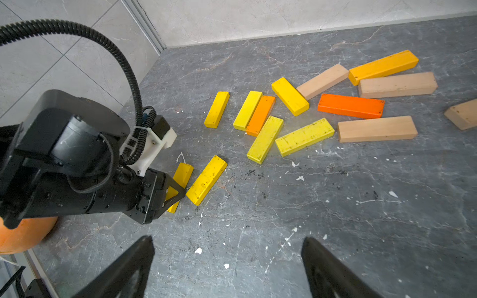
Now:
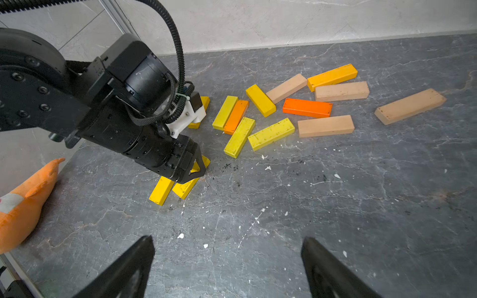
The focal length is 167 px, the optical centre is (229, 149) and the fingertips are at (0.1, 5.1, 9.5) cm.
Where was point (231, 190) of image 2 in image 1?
[255, 201]
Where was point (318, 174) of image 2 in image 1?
[366, 190]
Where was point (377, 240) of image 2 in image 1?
[456, 287]
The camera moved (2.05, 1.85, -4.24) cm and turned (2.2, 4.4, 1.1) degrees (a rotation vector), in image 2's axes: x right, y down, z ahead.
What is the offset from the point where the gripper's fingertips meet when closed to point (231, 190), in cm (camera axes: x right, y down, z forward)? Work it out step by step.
In image 1: (255, 201)
Lens distortion: small
Corrected for the turn = (255, 201) rotated by (-2.2, -4.4, -1.1) degrees = (243, 207)
Shift in y = 207 - 190 = 17 px
Pixels from centre = 207 - 149 = 58 px
Depth = (focal length * move down - pixels from centre * move ahead) / shift = (167 * 1.85 - 58 * (-4.24)) / 17 = (308.95 - (-245.92)) / 17 = 554.87 / 17 = 32.6 cm
Right of the camera ≈ 0.3 cm
Down from the camera ≈ 7.4 cm
From the fingertips = (right, down, depth) - fingertips = (0.3, 7.4, 32.6) - (0.1, 5.1, 9.5) = (0.2, 2.3, 23.1) cm
Between the fingers? no
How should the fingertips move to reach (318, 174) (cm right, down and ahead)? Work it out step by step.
In image 1: (366, 190)
Lens distortion: small
Corrected for the turn = (366, 190) rotated by (-2.2, -4.4, -1.1) degrees = (348, 192)
Shift in x = 348 - 318 = 30 px
Pixels from centre = 348 - 229 = 119 px
Depth = (focal length * move right - pixels from centre * move ahead) / shift = (167 * 2.05 - 119 * (-4.24)) / 30 = (342.35 - (-504.56)) / 30 = 846.91 / 30 = 28.2 cm
Right of the camera ≈ 15.0 cm
Down from the camera ≈ 4.0 cm
From the fingertips = (right, down, depth) - fingertips = (15.0, 4.0, 28.2) - (0.1, 5.1, 9.5) = (14.9, -1.1, 18.7) cm
Between the fingers? no
